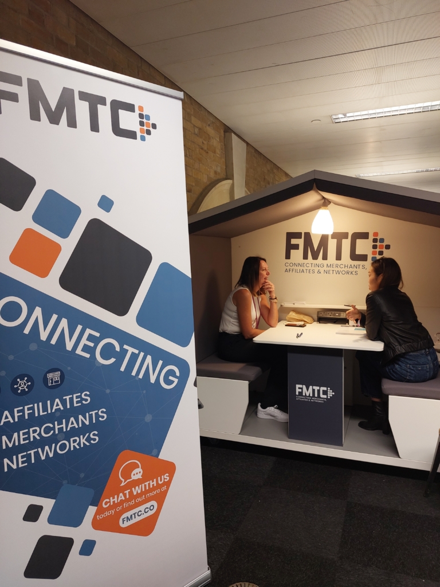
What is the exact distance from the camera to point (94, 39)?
3.37 m

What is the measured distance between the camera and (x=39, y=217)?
141 cm

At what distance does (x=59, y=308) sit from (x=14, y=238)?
0.27 metres

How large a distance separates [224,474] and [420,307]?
223 centimetres

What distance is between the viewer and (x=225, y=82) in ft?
15.0

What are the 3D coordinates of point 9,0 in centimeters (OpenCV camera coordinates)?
(-124, -173, 258)

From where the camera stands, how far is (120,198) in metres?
1.59

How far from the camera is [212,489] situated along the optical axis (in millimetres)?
2797

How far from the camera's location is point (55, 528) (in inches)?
59.4

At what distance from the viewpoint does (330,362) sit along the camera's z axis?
3029mm

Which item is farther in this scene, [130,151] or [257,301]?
[257,301]

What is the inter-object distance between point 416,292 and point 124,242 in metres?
3.07

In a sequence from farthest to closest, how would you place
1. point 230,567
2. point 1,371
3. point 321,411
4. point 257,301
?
point 257,301 > point 321,411 > point 230,567 > point 1,371

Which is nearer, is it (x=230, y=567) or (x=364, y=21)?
(x=230, y=567)

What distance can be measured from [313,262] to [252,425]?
1.64 metres

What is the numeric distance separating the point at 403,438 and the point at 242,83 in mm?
3745

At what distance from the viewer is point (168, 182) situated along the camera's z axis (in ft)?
5.59

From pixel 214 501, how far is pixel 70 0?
350 centimetres

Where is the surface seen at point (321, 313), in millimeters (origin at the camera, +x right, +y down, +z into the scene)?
(927, 181, 4008)

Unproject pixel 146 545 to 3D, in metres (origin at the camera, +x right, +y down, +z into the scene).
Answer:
(-0.29, 0.99, 1.72)

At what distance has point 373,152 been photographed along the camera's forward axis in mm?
7562

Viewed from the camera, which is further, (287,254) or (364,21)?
(287,254)

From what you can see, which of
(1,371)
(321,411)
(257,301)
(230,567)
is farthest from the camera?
(257,301)
